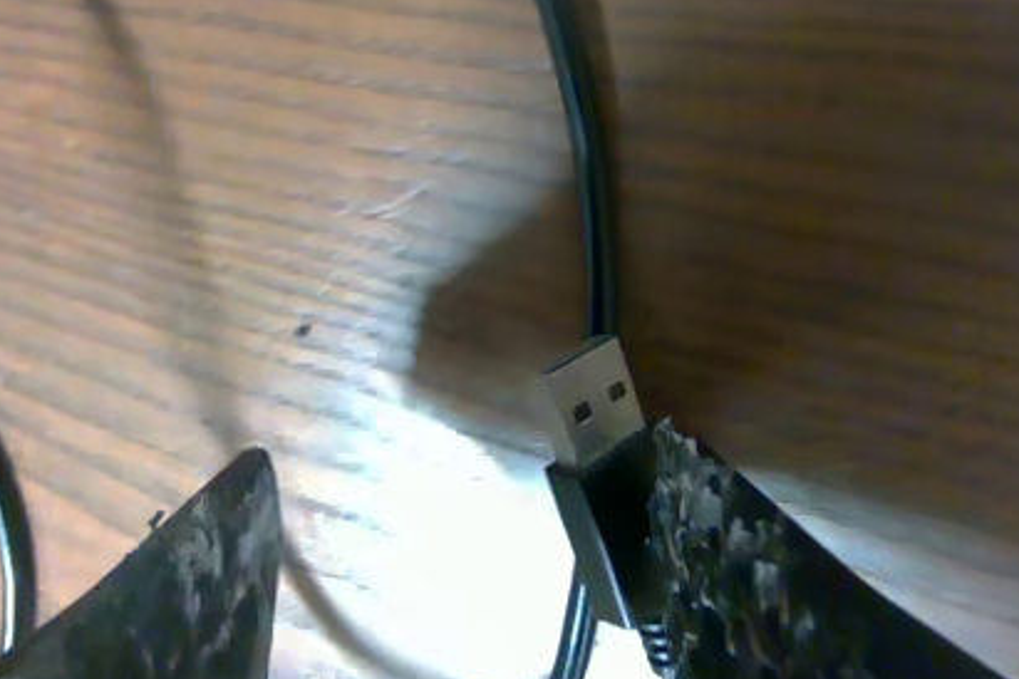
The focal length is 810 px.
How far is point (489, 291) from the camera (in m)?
0.112
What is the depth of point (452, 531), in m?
0.120
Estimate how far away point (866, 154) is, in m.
0.092
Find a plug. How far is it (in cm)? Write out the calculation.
Position in the image: (588, 395)
Opposite edges: (587, 343), (617, 622)
Apparent size = √((617 - 587)² + (622 - 343)²) = 281 px
True size ≈ 3.7 cm
Depth = focal length · true size / apparent size = 810 · 3.7 / 281 = 10.7 cm
